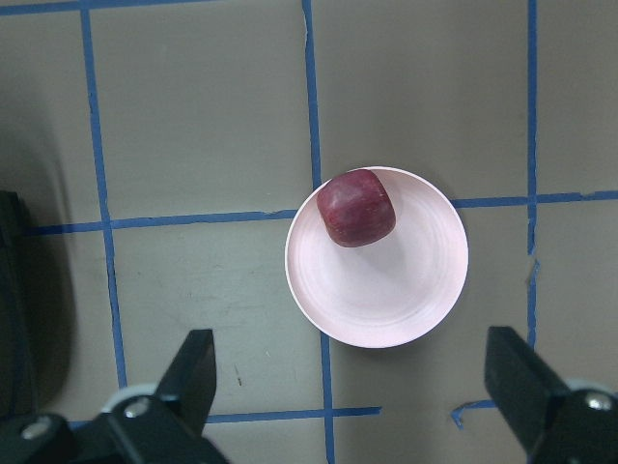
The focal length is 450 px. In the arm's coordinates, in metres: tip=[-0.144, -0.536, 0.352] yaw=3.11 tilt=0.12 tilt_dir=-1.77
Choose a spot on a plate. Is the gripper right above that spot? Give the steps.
Plate: pixel (386, 290)
Spot straight below the gripper: (328, 239)
Error right in the picture ≈ 0.065 m
Error up in the picture ≈ -0.060 m
Picture right, in the arm's axes = (cos(yaw), sin(yaw)) = (cos(3.11), sin(3.11)) = (-1.000, 0.032)
Picture up, in the arm's axes = (-sin(yaw), cos(yaw)) = (-0.032, -1.000)
Move = error right × picture right + error up × picture up = 0.065 × (-1.000, 0.032) + (-0.060) × (-0.032, -1.000) = (-0.063, 0.062) m
Goal = tip + move = (-0.144, -0.536) + (-0.063, 0.062) = (-0.207, -0.474) m
Length of the move = √((-0.063)² + 0.062²) = 0.088 m
Lined up (within 0.02 m)? 0.088 ≥ 0.02, so no
